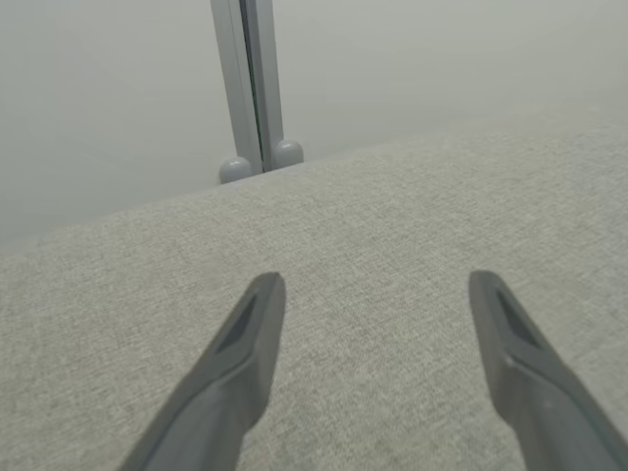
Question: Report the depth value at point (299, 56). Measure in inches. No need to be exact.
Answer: approx. 22 in

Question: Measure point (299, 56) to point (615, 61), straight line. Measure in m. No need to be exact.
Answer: approx. 0.67 m

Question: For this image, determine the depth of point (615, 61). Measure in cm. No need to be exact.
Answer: approx. 84 cm

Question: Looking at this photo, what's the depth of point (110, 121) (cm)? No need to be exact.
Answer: approx. 50 cm

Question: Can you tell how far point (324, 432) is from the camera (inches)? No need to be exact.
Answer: approx. 5 in

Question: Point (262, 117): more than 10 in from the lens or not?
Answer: yep

